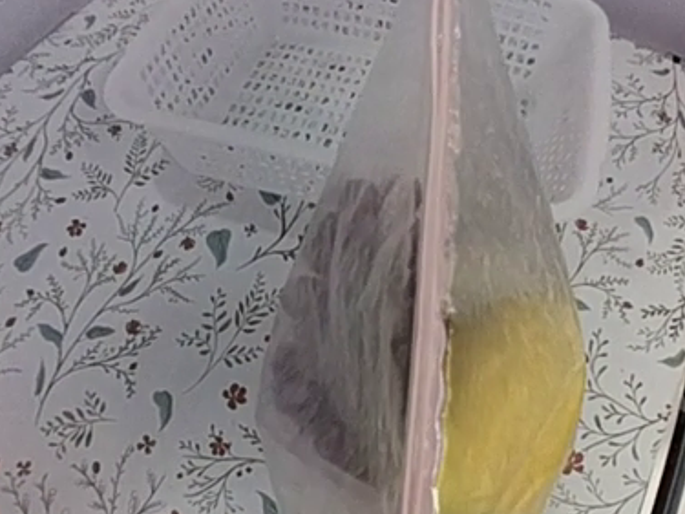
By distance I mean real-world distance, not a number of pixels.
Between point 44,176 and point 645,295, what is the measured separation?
513 mm

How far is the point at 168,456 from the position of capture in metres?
0.381

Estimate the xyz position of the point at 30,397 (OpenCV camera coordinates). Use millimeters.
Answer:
(-225, 97, 401)

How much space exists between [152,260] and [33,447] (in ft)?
0.538

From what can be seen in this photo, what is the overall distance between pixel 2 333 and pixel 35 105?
24.9cm

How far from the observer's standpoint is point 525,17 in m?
0.520

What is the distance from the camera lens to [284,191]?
480 mm

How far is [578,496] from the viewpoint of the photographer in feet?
1.188

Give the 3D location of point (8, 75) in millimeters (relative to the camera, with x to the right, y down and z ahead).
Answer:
(-360, -195, 588)

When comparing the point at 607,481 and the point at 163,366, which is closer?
the point at 607,481

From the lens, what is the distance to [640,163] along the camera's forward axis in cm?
51.8

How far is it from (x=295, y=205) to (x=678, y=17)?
1.717ft

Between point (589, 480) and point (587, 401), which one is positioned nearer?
point (589, 480)

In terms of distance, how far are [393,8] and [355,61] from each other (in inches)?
2.48

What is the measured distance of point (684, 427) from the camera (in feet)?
1.275

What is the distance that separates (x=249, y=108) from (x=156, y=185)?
0.109 metres

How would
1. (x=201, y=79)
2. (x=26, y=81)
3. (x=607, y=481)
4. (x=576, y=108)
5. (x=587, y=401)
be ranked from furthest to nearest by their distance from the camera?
(x=26, y=81)
(x=201, y=79)
(x=576, y=108)
(x=587, y=401)
(x=607, y=481)

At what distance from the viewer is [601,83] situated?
1.382ft

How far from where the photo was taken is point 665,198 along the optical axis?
49.6 cm

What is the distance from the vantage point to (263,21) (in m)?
0.581

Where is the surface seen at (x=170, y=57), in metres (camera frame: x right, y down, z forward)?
(-0.138, -0.158, 0.468)

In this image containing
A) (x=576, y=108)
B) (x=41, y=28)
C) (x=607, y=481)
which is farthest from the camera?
(x=41, y=28)

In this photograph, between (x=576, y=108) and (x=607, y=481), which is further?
(x=576, y=108)
